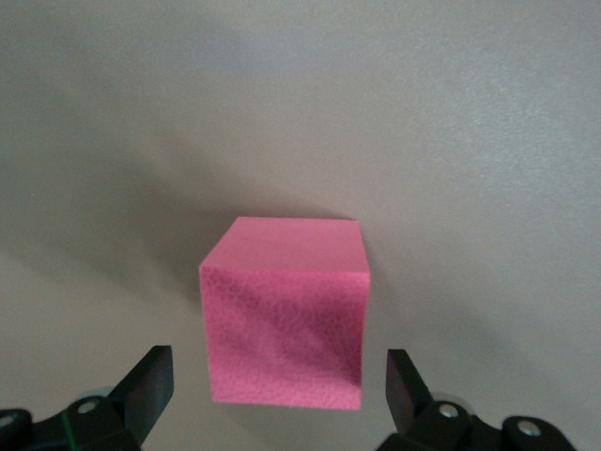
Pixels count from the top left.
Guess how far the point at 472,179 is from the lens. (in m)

0.165

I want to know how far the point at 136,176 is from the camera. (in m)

0.174

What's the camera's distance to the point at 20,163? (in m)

0.176

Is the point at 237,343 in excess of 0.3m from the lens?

no

